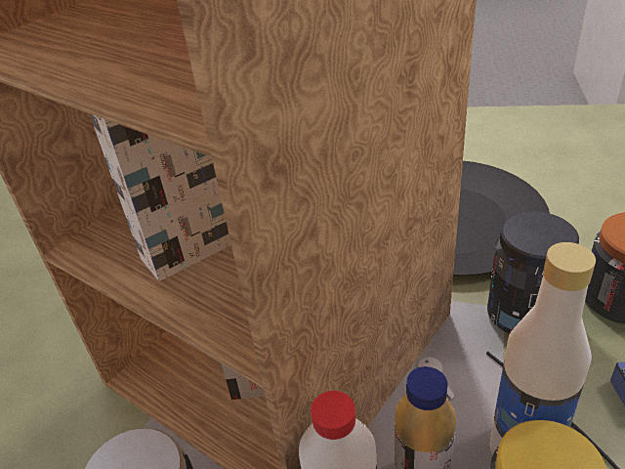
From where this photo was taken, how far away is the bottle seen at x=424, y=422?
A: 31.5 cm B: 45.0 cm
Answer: B: 45.0 cm
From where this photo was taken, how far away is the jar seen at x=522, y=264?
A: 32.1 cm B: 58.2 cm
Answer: B: 58.2 cm
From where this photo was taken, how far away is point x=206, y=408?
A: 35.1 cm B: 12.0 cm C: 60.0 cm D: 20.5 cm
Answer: C: 60.0 cm
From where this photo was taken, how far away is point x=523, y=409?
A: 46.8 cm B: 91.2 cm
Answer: A: 46.8 cm
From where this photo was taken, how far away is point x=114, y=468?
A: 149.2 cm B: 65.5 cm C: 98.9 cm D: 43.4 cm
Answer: D: 43.4 cm
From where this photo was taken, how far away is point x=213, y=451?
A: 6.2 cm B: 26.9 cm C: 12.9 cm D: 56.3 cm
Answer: D: 56.3 cm
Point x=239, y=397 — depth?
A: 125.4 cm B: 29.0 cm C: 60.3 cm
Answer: C: 60.3 cm
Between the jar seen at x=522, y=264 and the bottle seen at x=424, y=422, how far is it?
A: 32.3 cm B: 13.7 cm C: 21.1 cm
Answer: C: 21.1 cm
